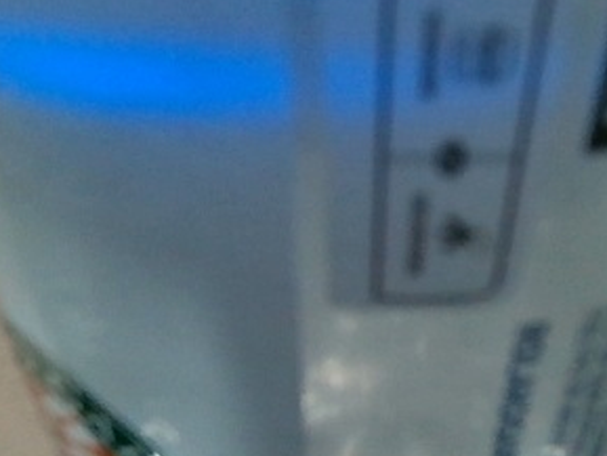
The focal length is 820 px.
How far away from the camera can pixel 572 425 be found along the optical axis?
72 mm

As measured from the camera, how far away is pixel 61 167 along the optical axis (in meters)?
0.058

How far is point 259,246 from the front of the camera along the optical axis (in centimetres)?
5.8

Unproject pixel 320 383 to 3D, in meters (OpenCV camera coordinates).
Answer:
(0.001, 0.012, 0.064)

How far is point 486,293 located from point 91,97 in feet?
0.100

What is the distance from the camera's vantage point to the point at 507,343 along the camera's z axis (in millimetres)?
63

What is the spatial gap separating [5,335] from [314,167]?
124 mm

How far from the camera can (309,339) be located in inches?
2.44

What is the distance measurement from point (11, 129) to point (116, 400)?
0.083ft

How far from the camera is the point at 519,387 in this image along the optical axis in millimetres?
66

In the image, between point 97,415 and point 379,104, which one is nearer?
point 379,104

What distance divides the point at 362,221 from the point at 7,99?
25 millimetres

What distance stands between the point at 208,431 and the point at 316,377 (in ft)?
0.039

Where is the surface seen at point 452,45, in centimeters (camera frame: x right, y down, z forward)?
(0.9, -1.1, 5.0)

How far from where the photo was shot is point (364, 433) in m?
0.067

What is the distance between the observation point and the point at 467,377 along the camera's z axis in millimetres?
64

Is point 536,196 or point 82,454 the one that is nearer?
point 536,196

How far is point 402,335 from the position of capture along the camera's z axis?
61 millimetres

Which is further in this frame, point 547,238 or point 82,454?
point 82,454

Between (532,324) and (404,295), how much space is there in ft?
0.037

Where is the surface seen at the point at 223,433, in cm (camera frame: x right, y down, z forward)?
(-0.7, 1.7, 6.9)
